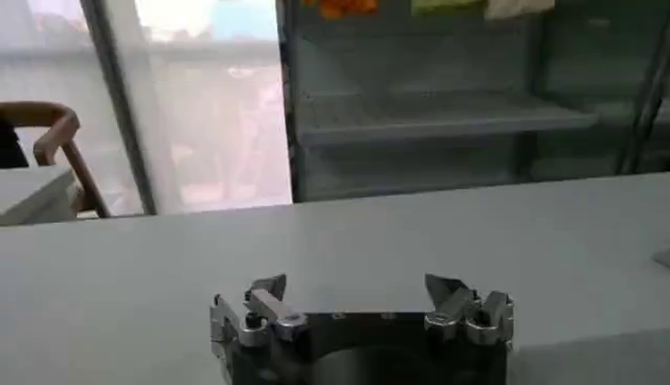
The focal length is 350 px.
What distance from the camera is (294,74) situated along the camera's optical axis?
121.7 cm

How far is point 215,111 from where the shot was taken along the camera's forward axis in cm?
145.8

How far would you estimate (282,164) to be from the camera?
157.4cm

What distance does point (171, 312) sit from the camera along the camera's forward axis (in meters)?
0.268

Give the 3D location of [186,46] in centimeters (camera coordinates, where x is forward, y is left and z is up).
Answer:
(134.8, 58.7, 59.0)

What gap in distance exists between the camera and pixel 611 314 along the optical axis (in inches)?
10.04

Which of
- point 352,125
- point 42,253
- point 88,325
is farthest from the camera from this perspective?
point 352,125

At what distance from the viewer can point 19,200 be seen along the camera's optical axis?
17.82 inches

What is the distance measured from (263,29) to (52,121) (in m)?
0.853

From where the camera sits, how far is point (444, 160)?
139.2 centimetres

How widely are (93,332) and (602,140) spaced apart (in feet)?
4.237

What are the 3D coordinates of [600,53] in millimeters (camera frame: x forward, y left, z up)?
(1025, -791, 428)

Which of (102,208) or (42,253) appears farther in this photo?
(102,208)

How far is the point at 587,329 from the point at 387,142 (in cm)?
112.9

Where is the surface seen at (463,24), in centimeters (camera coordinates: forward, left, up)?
(121.3, -45.0, 60.9)

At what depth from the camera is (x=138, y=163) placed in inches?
60.05

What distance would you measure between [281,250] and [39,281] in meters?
0.214

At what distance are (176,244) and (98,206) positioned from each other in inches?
46.54

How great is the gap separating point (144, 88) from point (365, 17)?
932mm

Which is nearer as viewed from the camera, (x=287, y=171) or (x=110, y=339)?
(x=110, y=339)

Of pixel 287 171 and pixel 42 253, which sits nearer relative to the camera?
pixel 42 253

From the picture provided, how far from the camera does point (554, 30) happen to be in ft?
3.874

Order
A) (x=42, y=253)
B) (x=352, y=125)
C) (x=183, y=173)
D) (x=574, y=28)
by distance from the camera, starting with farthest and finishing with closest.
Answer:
(x=183, y=173) > (x=574, y=28) > (x=352, y=125) > (x=42, y=253)
